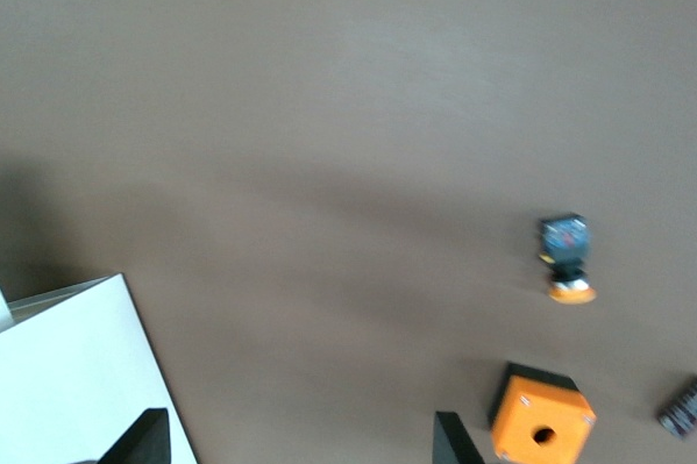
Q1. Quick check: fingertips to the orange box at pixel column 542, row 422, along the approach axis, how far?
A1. That'd be 25.6 cm.

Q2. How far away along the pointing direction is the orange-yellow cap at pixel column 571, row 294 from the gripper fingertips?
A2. 26.2 cm forward.

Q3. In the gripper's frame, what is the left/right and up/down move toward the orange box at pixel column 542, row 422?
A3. The gripper should go 21.5 cm right and 13.1 cm down.

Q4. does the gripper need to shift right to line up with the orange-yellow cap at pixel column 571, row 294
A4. Yes.

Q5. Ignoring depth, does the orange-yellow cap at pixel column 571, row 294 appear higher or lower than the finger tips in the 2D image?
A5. In the 2D image, the orange-yellow cap at pixel column 571, row 294 appears higher than the finger tips.

